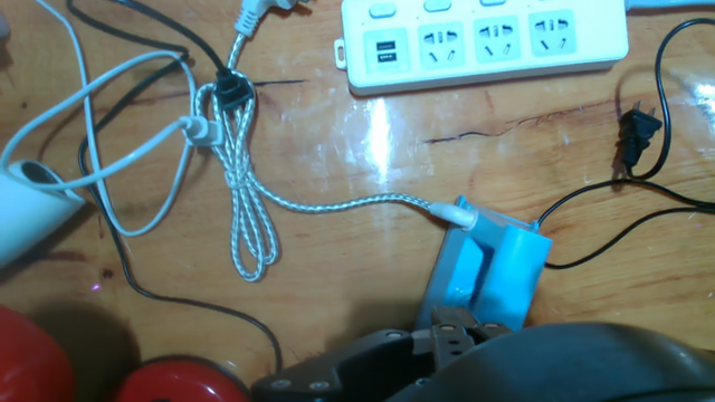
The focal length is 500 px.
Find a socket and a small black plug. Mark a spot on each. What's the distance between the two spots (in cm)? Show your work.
Socket: pixel (497, 42), depth ~ 38.4 cm
Small black plug: pixel (639, 123), depth ~ 39.6 cm
Offset across the image ~ 12.8 cm
Depth offset = 39.6 - 38.4 = 1.2 cm
Total distance = sqrt(offset across the image**2 + depth offset**2) = sqrt(12.8**2 + 1.2**2) = 12.9 cm
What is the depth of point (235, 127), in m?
0.41
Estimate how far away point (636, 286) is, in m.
0.41
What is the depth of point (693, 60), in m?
0.41
